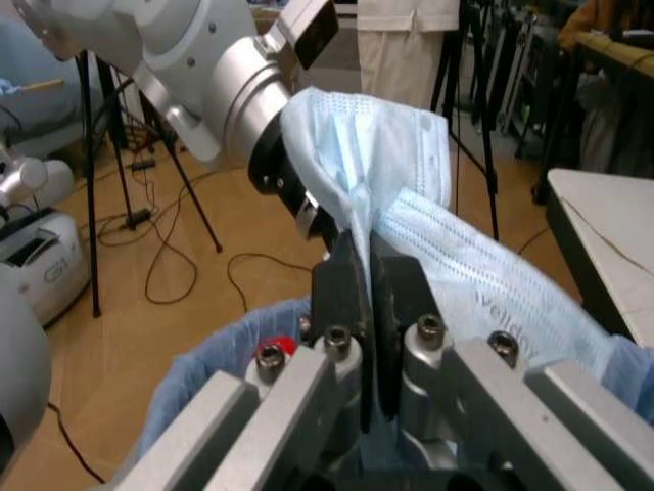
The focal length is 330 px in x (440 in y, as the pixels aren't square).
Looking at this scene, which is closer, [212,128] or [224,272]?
[212,128]

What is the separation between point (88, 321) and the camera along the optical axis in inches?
56.69

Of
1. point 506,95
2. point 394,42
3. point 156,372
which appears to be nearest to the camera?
point 394,42

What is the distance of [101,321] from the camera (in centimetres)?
144.6

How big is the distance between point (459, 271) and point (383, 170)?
0.048m

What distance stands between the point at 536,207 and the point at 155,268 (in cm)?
220.8

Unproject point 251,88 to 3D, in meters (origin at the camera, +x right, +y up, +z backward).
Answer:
(-0.055, 0.090, -0.249)

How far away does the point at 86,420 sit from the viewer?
3.732 ft

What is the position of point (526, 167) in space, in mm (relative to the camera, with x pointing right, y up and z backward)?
(1469, 440, -2387)

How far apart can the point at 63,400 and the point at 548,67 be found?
3.055m

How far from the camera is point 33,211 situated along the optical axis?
60.79 inches

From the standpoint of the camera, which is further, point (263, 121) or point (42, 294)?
point (42, 294)

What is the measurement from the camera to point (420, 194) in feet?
0.517

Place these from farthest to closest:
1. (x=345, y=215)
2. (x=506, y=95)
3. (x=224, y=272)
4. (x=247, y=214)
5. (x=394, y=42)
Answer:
1. (x=506, y=95)
2. (x=247, y=214)
3. (x=224, y=272)
4. (x=394, y=42)
5. (x=345, y=215)

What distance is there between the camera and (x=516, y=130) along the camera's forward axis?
2.730 meters

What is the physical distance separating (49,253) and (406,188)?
173.6 centimetres

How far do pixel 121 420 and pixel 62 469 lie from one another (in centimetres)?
17.6

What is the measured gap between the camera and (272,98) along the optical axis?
252mm

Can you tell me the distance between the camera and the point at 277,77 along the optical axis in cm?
25.6

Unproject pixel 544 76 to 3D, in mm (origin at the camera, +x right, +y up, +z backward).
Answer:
(1555, 912, -2320)

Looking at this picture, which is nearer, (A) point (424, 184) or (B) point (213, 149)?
(A) point (424, 184)

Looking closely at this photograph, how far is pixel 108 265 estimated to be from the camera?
1.697 m

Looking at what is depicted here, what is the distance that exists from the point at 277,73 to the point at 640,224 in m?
0.450
